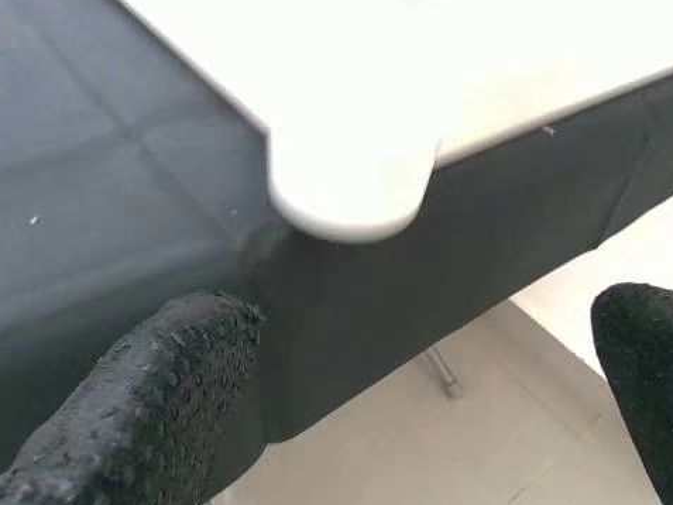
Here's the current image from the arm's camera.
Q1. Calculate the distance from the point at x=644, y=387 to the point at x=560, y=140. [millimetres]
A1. ~193 millimetres

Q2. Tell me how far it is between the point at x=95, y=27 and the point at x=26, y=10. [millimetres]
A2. They're about 35 millimetres apart.

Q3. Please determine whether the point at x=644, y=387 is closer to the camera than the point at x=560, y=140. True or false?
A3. True

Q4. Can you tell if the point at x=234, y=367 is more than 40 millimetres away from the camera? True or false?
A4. True

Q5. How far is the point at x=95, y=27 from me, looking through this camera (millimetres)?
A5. I'd estimate 271 millimetres.

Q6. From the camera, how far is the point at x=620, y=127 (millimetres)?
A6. About 276 millimetres from the camera.

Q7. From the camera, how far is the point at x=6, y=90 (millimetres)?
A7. Its depth is about 223 millimetres.

